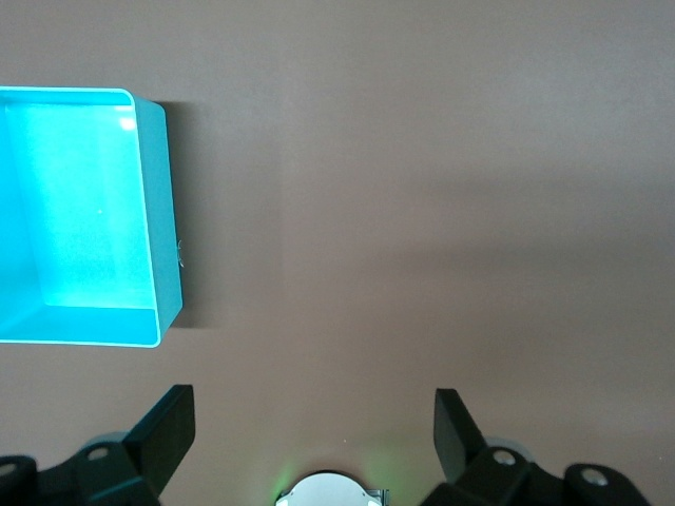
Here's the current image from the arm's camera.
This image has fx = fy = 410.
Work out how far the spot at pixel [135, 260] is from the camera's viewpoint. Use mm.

612 mm

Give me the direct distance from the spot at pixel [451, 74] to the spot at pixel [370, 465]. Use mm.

631 mm

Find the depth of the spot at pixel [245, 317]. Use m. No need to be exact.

0.63 m

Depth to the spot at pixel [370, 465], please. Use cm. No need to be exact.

70 cm

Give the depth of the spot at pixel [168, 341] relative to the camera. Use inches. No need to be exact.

25 in

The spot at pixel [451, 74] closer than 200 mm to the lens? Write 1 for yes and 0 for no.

0

